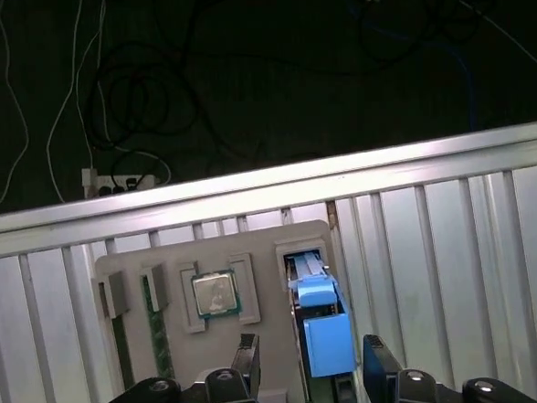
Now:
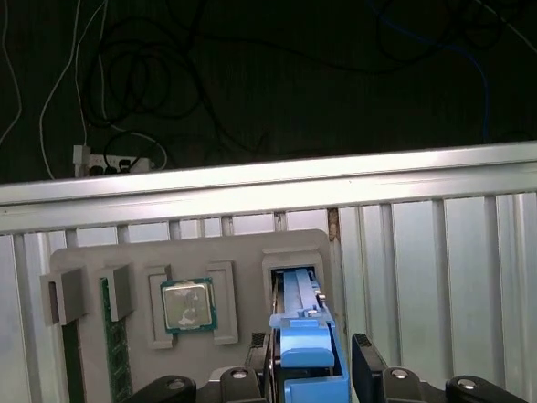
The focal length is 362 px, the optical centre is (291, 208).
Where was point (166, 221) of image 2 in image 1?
[190, 225]
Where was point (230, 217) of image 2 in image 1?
[244, 216]
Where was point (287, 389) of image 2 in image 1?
[306, 325]
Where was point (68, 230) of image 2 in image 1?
[108, 240]
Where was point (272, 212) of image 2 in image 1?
[279, 209]
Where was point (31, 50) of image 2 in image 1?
[33, 82]
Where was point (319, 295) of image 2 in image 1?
[324, 267]
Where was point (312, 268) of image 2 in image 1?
[317, 251]
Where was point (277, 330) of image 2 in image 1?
[294, 289]
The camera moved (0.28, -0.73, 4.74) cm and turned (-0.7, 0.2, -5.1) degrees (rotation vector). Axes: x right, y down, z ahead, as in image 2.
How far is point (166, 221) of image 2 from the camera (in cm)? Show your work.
Same point in image 1: (190, 225)
Lens distortion: small
Corrected for the turn = (190, 225) rotated by (0.7, -0.2, 5.1) degrees = (188, 211)
Disparity in x = 188 − 166 = 22 px
Pixels from centre = 188 − 291 = -103 px
Depth = (focal length × move right − pixels from centre × move ahead) / disparity = (362 × 0.28 − (-103) × 4.74) / 22 = (101.36 − (-488.22)) / 22 = 589.58 / 22 = 26.8 cm
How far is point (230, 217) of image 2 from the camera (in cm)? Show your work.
Same point in image 1: (244, 216)
Lens distortion: small
Corrected for the turn = (244, 216) rotated by (0.7, -0.2, 5.1) degrees = (242, 207)
Disparity in x = 242 − 230 = 12 px
Pixels from centre = 242 − 291 = -49 px
Depth = (focal length × move right − pixels from centre × move ahead) / disparity = (362 × 0.28 − (-49) × 4.74) / 12 = (101.36 − (-232.26)) / 12 = 333.62 / 12 = 27.8 cm
